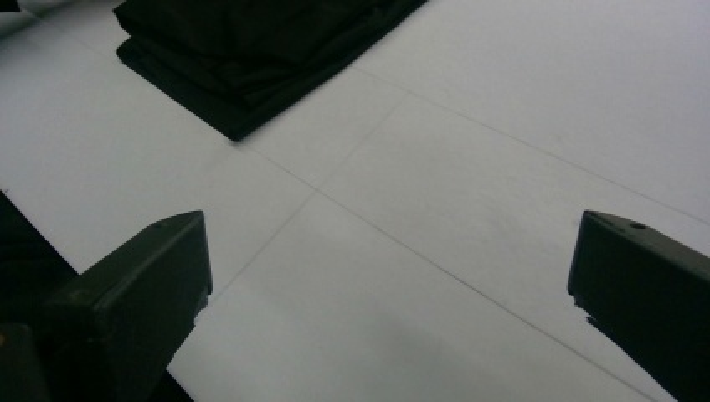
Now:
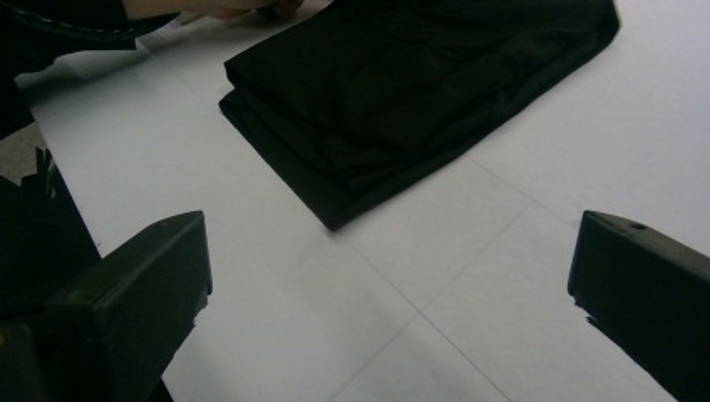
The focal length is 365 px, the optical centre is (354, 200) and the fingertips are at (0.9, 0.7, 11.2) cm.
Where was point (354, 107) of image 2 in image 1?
[246, 36]
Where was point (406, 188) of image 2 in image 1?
[300, 99]
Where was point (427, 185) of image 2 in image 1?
[319, 93]
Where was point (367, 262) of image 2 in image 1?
[269, 160]
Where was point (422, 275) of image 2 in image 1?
[318, 162]
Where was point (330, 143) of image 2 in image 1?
[226, 68]
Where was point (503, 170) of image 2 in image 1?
[383, 72]
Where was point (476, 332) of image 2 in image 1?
[365, 196]
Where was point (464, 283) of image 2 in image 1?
[354, 162]
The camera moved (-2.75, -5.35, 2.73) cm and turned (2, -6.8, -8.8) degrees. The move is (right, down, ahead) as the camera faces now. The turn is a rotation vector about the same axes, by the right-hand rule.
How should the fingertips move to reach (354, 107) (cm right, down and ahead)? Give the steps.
Same point in image 1: (246, 36)
Lens distortion: small
Corrected for the turn = (246, 36) rotated by (-2, 6.8, 8.8) degrees = (317, 44)
Shift in y = 44 - 107 = -63 px
Pixels from centre = 44 - 200 = -156 px
Depth = (focal length * move down - pixels from centre * move ahead) / shift = (365 * (-5.35) - (-156) * 2.73) / (-63) = (-1952.75 - (-425.88)) / (-63) = -1526.87 / (-63) = 24.2 cm
Right of the camera = (x - centre x) * depth / focal length = (354 - 354) * 24.2 / 365 = 0.0 cm
Down from the camera = (y - centre y) * depth / focal length = (107 - 200) * 24.2 / 365 = -6.2 cm
From the fingertips = (right, down, depth) - fingertips = (0.0, -6.2, 24.2) - (0.9, 0.7, 11.2) = (-0.9, -6.9, 13.0) cm
Between the fingers? no
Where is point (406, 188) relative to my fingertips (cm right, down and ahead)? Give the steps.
Same point in image 1: (300, 99)
Lens distortion: small
Corrected for the turn = (300, 99) rotated by (-2, 6.8, 8.8) degrees = (359, 110)
Shift in y = 110 - 188 = -78 px
Pixels from centre = 110 - 200 = -90 px
Depth = (focal length * move down - pixels from centre * move ahead) / shift = (365 * (-5.35) - (-90) * 2.73) / (-78) = (-1952.75 - (-245.7)) / (-78) = -1707.05 / (-78) = 21.9 cm
Right of the camera = (x - centre x) * depth / focal length = (406 - 354) * 21.9 / 365 = 3.1 cm
Down from the camera = (y - centre y) * depth / focal length = (188 - 200) * 21.9 / 365 = -0.7 cm
From the fingertips = (right, down, depth) - fingertips = (3.1, -0.7, 21.9) - (0.9, 0.7, 11.2) = (2.2, -1.4, 10.7) cm
Between the fingers? no
